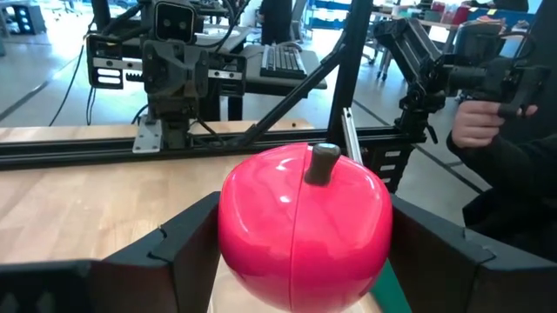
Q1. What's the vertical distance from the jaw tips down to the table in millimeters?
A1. around 256 millimetres

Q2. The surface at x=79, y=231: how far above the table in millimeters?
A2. around 0 millimetres

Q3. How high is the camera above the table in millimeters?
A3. around 330 millimetres

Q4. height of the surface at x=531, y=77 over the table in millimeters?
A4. around 234 millimetres

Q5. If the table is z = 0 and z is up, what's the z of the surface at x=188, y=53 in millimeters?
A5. around 246 millimetres

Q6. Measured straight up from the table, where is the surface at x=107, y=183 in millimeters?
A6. around 0 millimetres

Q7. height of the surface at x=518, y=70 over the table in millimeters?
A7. around 241 millimetres

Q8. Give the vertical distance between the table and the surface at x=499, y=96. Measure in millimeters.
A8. around 190 millimetres

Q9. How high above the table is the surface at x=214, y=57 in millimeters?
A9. around 234 millimetres

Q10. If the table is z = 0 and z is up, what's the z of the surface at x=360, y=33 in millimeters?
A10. around 257 millimetres

